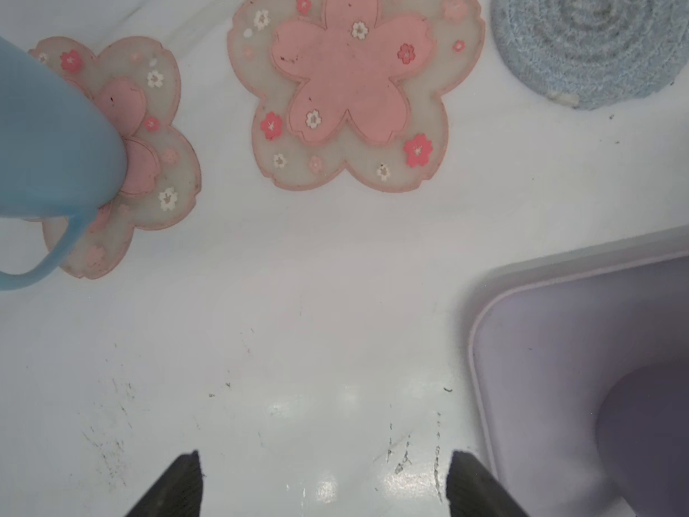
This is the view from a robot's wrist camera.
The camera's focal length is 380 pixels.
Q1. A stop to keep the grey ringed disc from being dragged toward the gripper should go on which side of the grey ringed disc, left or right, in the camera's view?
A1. left

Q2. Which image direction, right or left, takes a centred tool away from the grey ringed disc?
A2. left

